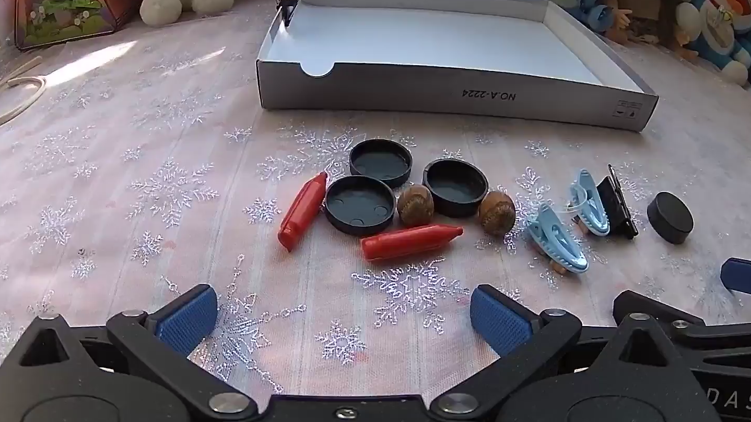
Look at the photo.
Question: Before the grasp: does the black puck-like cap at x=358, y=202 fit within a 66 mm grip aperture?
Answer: yes

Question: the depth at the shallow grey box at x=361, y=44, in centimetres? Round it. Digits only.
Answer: 32

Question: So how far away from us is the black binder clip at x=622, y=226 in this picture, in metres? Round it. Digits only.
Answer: 0.17

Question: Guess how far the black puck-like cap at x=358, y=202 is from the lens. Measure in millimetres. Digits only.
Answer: 189

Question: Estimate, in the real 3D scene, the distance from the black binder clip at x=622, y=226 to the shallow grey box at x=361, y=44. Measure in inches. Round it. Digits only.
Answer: 10

